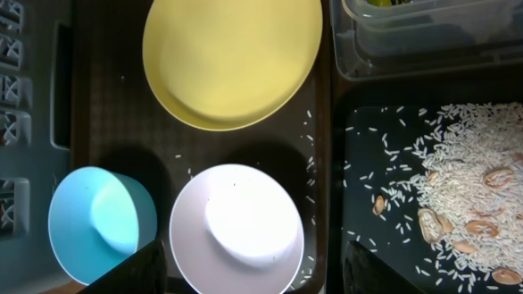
The straight-line distance between the gripper tips and the white bowl at x=235, y=224 is 19cm.
In the gripper's forward direction, the gap from the tips to the black tray at x=499, y=85 measures 15cm.
The side of the gripper that the black tray at x=499, y=85 is on is the right.
The gripper's vertical error to the black tray at x=499, y=85, expressed in its own frame, is 3cm up.
